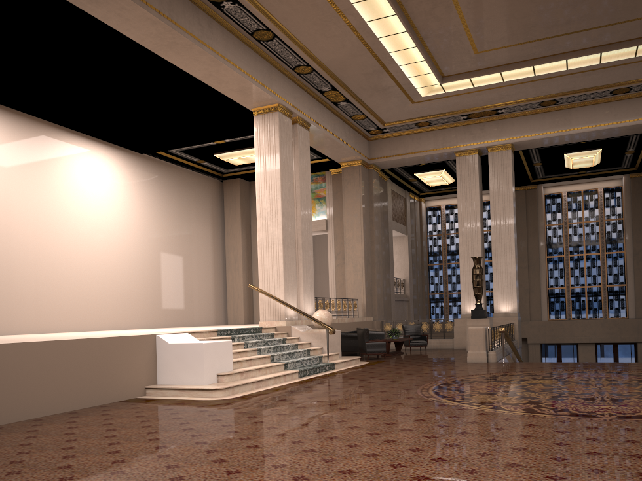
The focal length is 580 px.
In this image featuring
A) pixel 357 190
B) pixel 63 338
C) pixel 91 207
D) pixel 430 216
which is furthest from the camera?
pixel 430 216

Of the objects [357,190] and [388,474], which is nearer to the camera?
[388,474]

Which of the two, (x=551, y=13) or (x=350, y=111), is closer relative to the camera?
(x=551, y=13)

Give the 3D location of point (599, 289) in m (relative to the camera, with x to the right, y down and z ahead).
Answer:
(11.41, 2.01, 23.47)

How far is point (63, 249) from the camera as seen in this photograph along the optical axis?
15078 mm

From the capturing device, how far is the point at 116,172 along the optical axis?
17.2 m

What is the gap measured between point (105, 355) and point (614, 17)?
12.4 metres

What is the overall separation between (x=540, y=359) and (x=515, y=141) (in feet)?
32.2

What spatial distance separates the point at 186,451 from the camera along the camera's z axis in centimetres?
498

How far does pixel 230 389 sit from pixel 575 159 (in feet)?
53.4

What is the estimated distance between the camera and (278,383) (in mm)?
9970

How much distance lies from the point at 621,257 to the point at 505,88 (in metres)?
10.9

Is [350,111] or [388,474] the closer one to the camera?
[388,474]

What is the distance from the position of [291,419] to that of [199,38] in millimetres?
8001

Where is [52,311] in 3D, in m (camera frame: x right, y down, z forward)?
(-6.78, 1.78, 14.50)

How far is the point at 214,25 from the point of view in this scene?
39.5 ft

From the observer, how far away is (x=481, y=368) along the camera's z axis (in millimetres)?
11607

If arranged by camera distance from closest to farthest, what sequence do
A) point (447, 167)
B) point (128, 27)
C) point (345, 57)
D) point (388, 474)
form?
point (388, 474) → point (128, 27) → point (345, 57) → point (447, 167)

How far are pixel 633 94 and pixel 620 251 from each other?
8454 millimetres

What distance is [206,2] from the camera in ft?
38.2

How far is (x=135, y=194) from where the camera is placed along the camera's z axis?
700 inches

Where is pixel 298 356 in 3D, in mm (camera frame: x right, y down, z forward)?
(-485, 2476, 12171)

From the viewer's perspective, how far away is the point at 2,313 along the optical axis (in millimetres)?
13263
